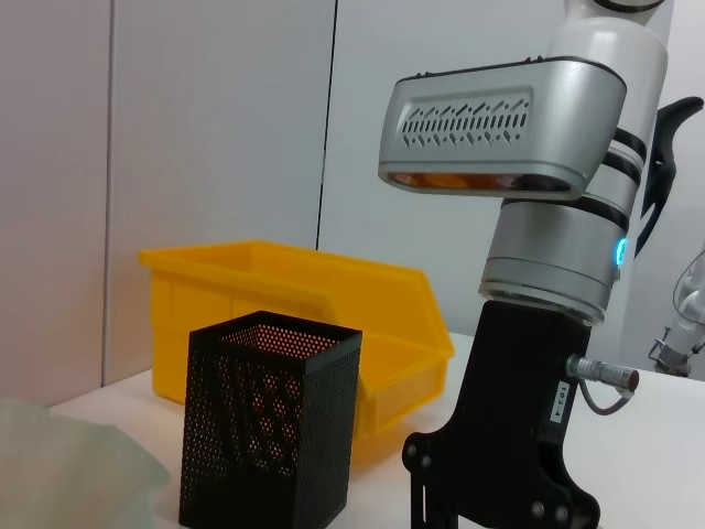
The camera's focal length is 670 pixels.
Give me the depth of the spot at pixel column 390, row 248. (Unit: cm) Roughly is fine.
The distance from the camera to the spot at pixel column 390, row 248 is 89 centimeters.
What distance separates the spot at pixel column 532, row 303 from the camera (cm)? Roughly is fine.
From where the picture was taken, the spot at pixel column 532, row 303 is about 27 centimeters away.
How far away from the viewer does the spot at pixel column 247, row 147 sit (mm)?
The range from the camera to the spot at pixel column 247, row 147 is 717 millimeters.
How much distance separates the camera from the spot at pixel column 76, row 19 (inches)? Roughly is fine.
The estimated depth of the spot at pixel column 76, row 19 from the camera is 19 inches.
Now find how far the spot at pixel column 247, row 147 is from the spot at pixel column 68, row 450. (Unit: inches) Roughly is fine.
distance from the spot at pixel column 68, row 450 to the spot at pixel column 247, row 147 is roughly 17 inches
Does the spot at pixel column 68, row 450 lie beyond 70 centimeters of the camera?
No.
